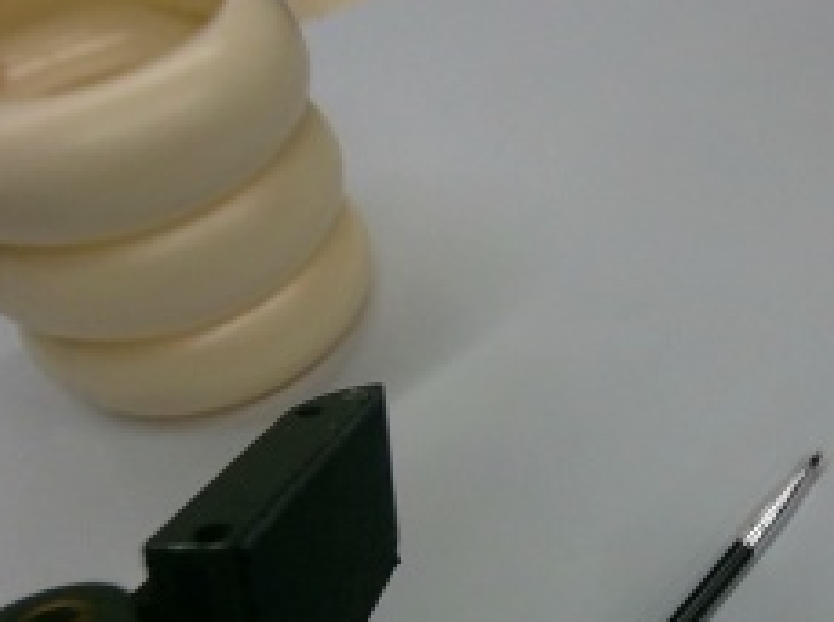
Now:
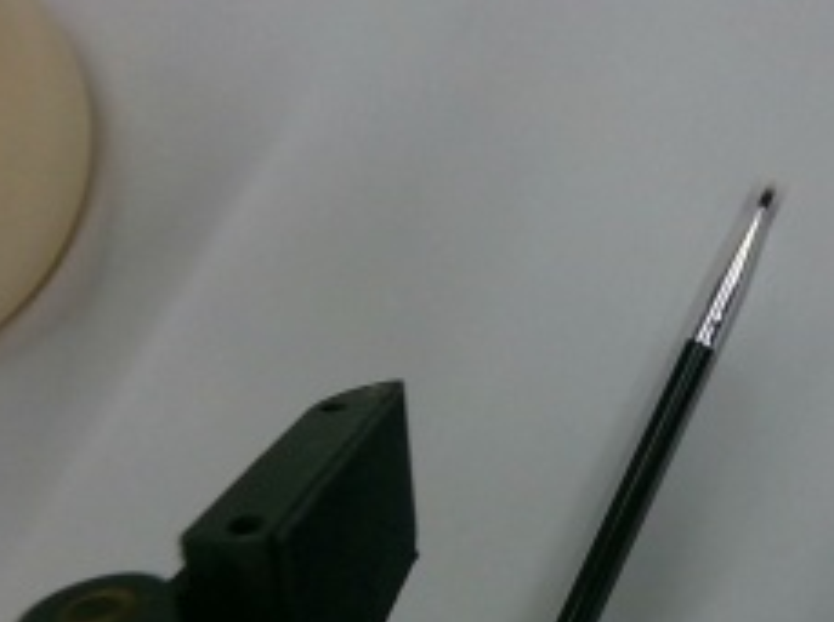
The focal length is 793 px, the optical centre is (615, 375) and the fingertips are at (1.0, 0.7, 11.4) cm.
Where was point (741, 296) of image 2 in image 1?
[785, 519]
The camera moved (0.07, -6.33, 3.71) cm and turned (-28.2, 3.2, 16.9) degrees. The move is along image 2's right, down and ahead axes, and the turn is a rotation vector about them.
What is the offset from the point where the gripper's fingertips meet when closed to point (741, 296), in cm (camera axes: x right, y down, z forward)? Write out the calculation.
Same point in image 1: (785, 519)
Lens distortion: small
With the camera's turn undone = (785, 519) rotated by (28.2, -3.2, -16.9) degrees = (722, 72)
Disparity in y = 72 − 296 = -224 px
Pixels from centre = 72 − 375 = -303 px
Depth = (focal length × move down − pixels from centre × move ahead) ÷ disparity = (793 × (-6.33) − (-303) × 3.71) ÷ (-224) = (-5019.69 − (-1124.13)) ÷ (-224) = -3895.56 ÷ (-224) = 17.4 cm
Right of the camera = (x − centre x) × depth ÷ focal length = (741 − 615) × 17.4 ÷ 793 = 2.8 cm
Down from the camera = (y − centre y) × depth ÷ focal length = (296 − 375) × 17.4 ÷ 793 = -1.7 cm
Offset = (right, down, depth) − fingertips = (2.8, -1.7, 17.4) − (1.0, 0.7, 11.4) = (1.8, -2.4, 6.0) cm
If I closed now, would that point be between the fingertips? no
